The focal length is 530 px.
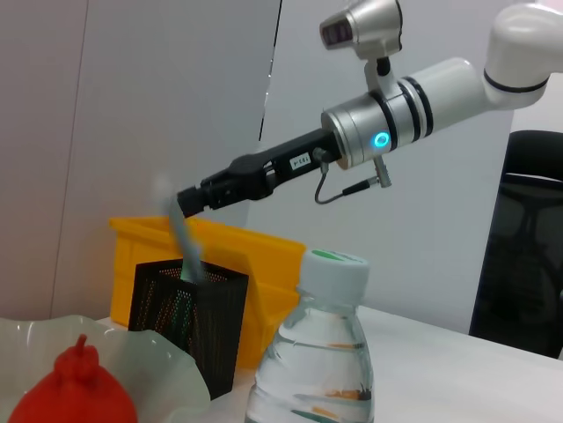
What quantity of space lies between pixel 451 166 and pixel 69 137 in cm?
56.9

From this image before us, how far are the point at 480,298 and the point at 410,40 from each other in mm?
1579

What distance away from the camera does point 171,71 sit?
2.337ft

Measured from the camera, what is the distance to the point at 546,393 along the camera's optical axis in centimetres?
61.6

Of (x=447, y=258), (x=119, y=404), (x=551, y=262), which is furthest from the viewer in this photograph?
(x=551, y=262)

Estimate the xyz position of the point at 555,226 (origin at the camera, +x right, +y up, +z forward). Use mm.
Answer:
(1082, -52, 2093)

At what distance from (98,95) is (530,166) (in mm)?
1970

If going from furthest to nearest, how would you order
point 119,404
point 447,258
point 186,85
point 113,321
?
point 447,258, point 186,85, point 113,321, point 119,404

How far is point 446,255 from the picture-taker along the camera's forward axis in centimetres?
86.3

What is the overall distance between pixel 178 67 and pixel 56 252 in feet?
0.952

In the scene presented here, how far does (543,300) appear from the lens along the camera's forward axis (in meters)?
2.067

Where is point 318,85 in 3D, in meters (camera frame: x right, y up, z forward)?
(0.072, 0.217, 0.911)

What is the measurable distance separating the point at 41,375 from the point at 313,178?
58.6 centimetres

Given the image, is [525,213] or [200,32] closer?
[200,32]

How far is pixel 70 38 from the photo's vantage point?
0.568m

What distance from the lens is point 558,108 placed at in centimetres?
218.6

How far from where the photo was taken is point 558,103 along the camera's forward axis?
218.6 centimetres

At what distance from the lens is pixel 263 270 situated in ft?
2.165

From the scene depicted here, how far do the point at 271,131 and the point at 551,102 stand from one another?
171.0 cm

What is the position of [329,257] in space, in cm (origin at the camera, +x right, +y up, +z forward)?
(2.5, -2.0, 24.4)

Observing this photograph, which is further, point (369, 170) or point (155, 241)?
point (369, 170)

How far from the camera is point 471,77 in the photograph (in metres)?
0.471
